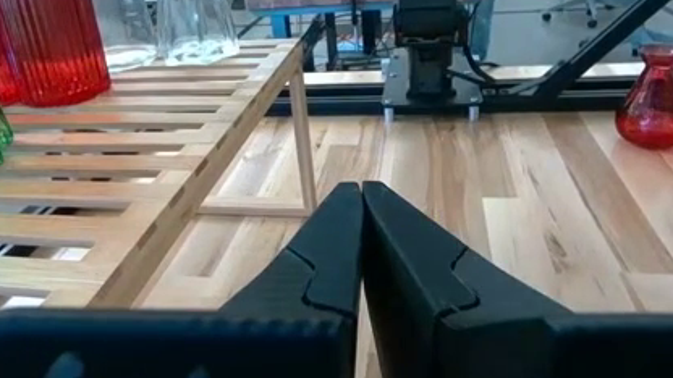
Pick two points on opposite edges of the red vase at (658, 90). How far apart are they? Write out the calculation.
Real span: about 10.6 cm
Edges: (644, 146), (671, 46)
Span in pixels = sqrt((671 - 644)^2 + (146 - 46)^2) = 104 px
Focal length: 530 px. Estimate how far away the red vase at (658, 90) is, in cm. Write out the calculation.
Distance from the camera = focal length * real span / span in pixels = 530 * 10.6 / 104 = 54.0 cm
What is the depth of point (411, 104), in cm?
67.9
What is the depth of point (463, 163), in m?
0.562
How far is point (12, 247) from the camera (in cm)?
20.4
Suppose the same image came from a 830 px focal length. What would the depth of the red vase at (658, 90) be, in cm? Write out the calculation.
Distance from the camera = focal length * real span / span in pixels = 830 * 10.6 / 104 = 84.6 cm
